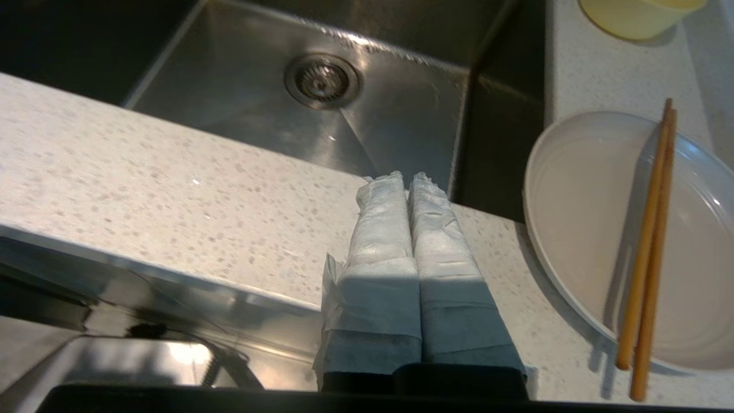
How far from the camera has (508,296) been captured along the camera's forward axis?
9.66 inches

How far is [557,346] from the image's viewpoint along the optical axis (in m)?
0.23

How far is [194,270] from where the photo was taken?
221 mm

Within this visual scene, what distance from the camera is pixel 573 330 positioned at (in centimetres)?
23.9

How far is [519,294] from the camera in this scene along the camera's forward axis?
24.7 centimetres

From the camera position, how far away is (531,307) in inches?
9.60

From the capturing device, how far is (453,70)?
63.2 centimetres

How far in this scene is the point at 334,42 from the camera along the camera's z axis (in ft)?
2.06

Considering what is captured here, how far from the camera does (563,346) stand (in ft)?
0.77
